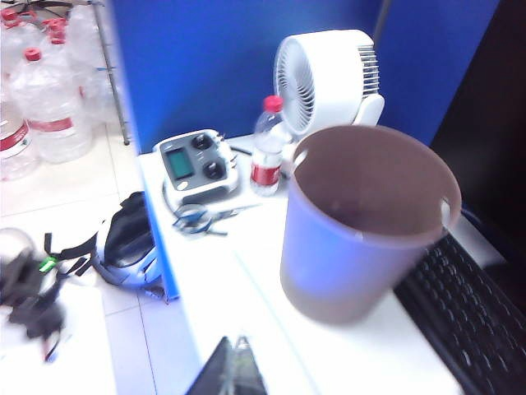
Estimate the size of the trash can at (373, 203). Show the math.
Real size: about 27.6 cm
Endpoints: (362, 316), (382, 127)
Size in the image = sqrt((382 - 362)^2 + (316 - 127)^2) = 190 px
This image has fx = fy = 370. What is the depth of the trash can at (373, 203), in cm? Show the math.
Distance = focal length * real size / size in the image = 370 * 27.6 / 190 = 53.7 cm
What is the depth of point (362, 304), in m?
0.52
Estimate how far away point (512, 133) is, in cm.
49.5
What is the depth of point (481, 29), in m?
0.65
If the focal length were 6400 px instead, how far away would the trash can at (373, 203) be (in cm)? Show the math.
Distance = focal length * real size / size in the image = 6400 * 27.6 / 190 = 929.7 cm
